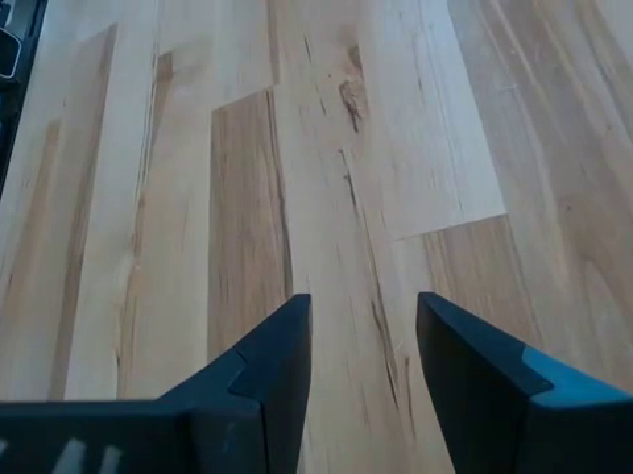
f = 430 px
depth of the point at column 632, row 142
0.144 m
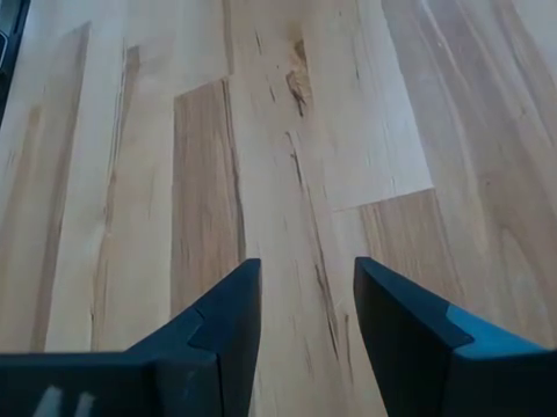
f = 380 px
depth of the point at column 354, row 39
0.198 m
